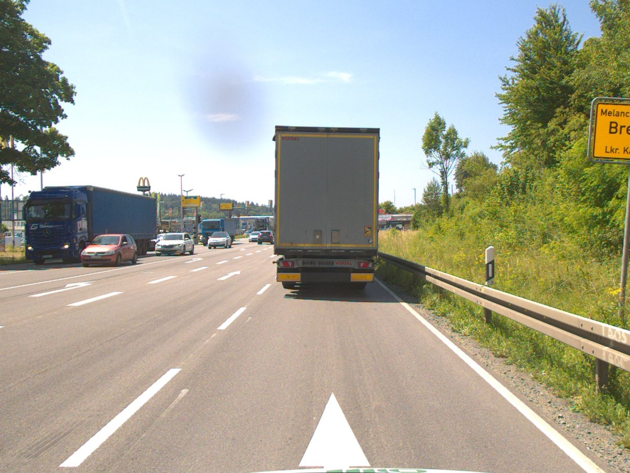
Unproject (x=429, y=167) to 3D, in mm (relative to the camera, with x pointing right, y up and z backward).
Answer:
(8784, 5042, -48432)

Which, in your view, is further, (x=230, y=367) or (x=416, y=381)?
(x=230, y=367)

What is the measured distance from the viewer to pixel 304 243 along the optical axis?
49.7ft

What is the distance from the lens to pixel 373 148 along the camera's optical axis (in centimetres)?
1740

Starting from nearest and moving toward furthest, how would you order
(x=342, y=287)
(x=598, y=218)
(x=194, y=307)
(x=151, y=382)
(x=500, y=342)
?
(x=151, y=382), (x=500, y=342), (x=194, y=307), (x=598, y=218), (x=342, y=287)

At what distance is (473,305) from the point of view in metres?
11.5

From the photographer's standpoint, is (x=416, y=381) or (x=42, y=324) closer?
(x=416, y=381)

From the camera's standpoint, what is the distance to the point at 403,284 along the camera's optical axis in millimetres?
19324

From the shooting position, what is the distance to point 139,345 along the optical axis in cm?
876

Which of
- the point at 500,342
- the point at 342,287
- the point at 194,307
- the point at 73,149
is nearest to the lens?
the point at 500,342

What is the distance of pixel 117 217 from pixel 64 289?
2336 cm

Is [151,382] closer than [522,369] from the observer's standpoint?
Yes

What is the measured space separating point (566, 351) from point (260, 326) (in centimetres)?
550

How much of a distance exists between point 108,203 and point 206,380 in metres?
34.0

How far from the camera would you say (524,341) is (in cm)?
763

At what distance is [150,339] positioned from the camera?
9.28 metres

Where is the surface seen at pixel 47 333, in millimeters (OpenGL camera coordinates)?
(-4052, -1405, -9850)

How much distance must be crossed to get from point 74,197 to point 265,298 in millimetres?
22287

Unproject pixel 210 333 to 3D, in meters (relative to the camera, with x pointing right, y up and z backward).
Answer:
(-1.62, -1.43, -9.96)

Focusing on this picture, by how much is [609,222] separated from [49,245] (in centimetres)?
2795

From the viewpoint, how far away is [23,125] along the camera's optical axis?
35808 millimetres

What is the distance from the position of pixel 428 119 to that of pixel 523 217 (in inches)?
947

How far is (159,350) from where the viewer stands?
8.44 m
